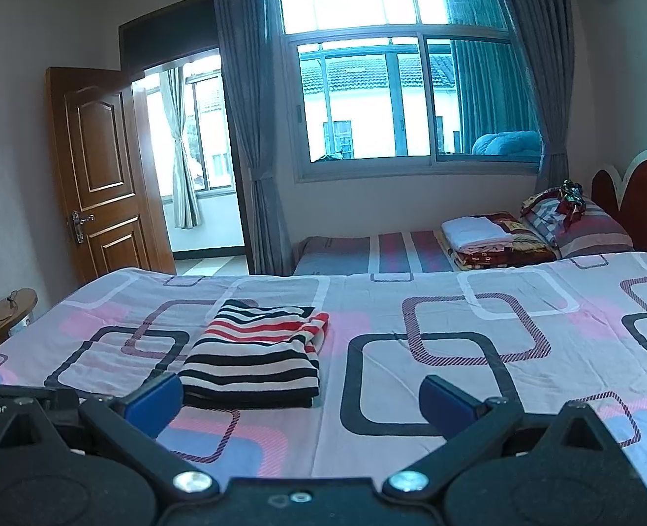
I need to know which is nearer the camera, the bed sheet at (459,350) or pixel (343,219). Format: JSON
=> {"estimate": "bed sheet at (459,350)"}
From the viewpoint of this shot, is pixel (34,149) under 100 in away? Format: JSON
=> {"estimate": true}
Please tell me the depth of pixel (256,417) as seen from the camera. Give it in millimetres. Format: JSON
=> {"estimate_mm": 447}
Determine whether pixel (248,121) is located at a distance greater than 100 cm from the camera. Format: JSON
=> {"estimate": true}
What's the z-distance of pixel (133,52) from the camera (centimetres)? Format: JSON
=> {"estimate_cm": 209.0}
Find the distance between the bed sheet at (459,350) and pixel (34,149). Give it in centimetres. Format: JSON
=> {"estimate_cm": 222.5}
